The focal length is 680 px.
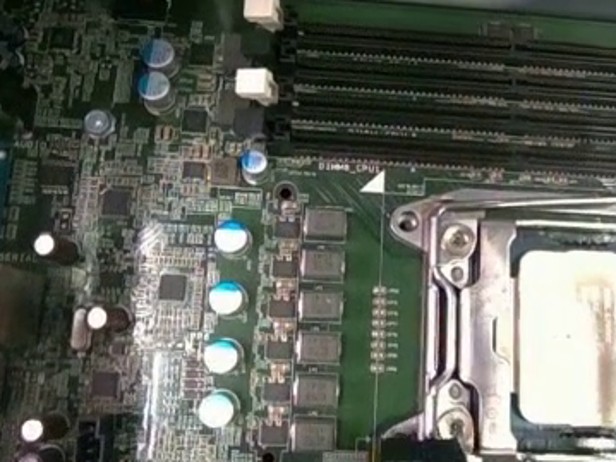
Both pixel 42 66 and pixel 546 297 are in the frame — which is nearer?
pixel 546 297

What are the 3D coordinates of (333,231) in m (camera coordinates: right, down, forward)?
(0.007, 0.000, 0.173)

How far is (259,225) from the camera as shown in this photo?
180 millimetres

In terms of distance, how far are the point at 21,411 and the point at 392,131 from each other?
11.6 cm

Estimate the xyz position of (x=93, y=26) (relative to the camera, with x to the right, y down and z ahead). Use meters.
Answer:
(-0.058, -0.056, 0.190)

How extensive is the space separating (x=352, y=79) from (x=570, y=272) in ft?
0.252

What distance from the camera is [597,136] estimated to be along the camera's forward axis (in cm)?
18.1

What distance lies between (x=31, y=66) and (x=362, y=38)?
8.9cm

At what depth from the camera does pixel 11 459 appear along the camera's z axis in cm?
17.1

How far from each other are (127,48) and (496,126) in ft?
0.338

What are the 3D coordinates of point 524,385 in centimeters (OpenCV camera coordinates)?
(5.4, 3.8, 16.5)

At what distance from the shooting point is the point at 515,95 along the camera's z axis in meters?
0.182

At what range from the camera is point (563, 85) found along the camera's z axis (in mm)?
182

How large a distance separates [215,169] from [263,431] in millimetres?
68

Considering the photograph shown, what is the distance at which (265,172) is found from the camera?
0.584 ft

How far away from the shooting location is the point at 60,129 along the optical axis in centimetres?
18.5

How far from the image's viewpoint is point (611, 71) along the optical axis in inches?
7.21

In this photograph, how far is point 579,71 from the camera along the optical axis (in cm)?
18.4

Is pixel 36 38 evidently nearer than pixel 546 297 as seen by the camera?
No
